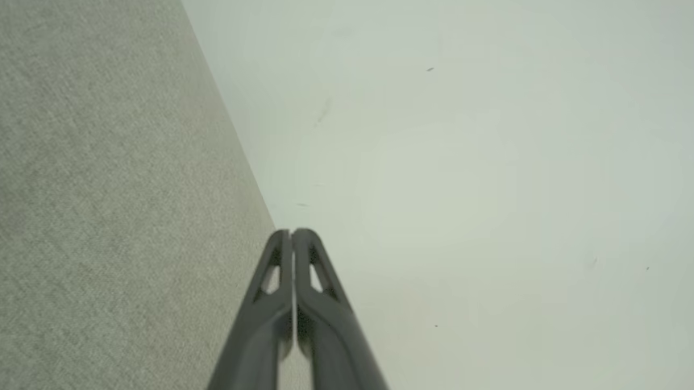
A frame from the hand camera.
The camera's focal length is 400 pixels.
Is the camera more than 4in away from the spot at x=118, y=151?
Yes

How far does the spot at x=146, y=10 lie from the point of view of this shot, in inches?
8.6

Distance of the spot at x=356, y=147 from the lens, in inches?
25.6

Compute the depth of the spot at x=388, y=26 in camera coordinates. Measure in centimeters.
54.3

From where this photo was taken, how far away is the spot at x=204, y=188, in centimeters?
24.6

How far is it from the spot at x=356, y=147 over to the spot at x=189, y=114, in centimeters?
42.0

